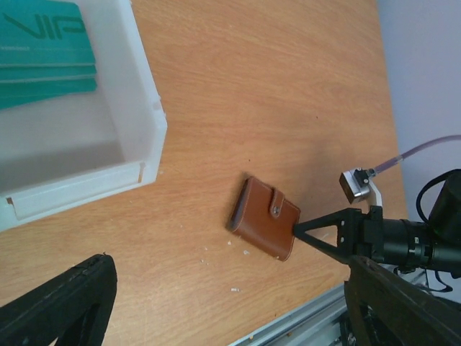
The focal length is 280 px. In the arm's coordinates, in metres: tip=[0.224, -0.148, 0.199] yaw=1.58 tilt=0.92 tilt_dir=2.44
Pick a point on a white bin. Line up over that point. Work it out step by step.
White bin: at (74, 151)
Going straight down, the gripper lands at: (84, 241)
Error right in the image ≈ -0.015 m
Error up in the image ≈ 0.076 m
Image right, in the arm's axes = (cos(yaw), sin(yaw)) = (cos(1.58), sin(1.58)) = (-0.009, 1.000)
Image up, in the arm's axes = (-sin(yaw), cos(yaw)) = (-1.000, -0.009)
Move = error right * image right + error up * image up = -0.015 * (-0.009, 1.000) + 0.076 * (-1.000, -0.009) = (-0.076, -0.016) m
Goal = tip + move = (0.224, -0.148) + (-0.076, -0.016) = (0.148, -0.164) m
Distance to move = sqrt((-0.076)^2 + (-0.016)^2) = 0.078 m
Lined up already (within 0.02 m)? 0.078 >= 0.02, so no
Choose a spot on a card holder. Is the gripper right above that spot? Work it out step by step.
Card holder: at (264, 216)
Going straight down, the gripper lands at: (84, 241)
Error right in the image ≈ 0.200 m
Error up in the image ≈ 0.026 m
Image right, in the arm's axes = (cos(yaw), sin(yaw)) = (cos(1.58), sin(1.58)) = (-0.009, 1.000)
Image up, in the arm's axes = (-sin(yaw), cos(yaw)) = (-1.000, -0.009)
Move = error right * image right + error up * image up = 0.200 * (-0.009, 1.000) + 0.026 * (-1.000, -0.009) = (-0.028, 0.200) m
Goal = tip + move = (0.224, -0.148) + (-0.028, 0.200) = (0.196, 0.052) m
Distance to move = sqrt((-0.028)^2 + 0.200^2) = 0.202 m
Lined up (within 0.02 m)? 0.202 >= 0.02, so no
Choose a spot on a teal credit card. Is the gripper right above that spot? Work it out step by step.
Teal credit card: at (44, 32)
Going straight down, the gripper lands at: (84, 241)
Error right in the image ≈ -0.050 m
Error up in the image ≈ 0.164 m
Image right, in the arm's axes = (cos(yaw), sin(yaw)) = (cos(1.58), sin(1.58)) = (-0.009, 1.000)
Image up, in the arm's axes = (-sin(yaw), cos(yaw)) = (-1.000, -0.009)
Move = error right * image right + error up * image up = -0.050 * (-0.009, 1.000) + 0.164 * (-1.000, -0.009) = (-0.164, -0.051) m
Goal = tip + move = (0.224, -0.148) + (-0.164, -0.051) = (0.060, -0.199) m
Distance to move = sqrt((-0.164)^2 + (-0.051)^2) = 0.172 m
Lined up (within 0.02 m)? 0.172 >= 0.02, so no
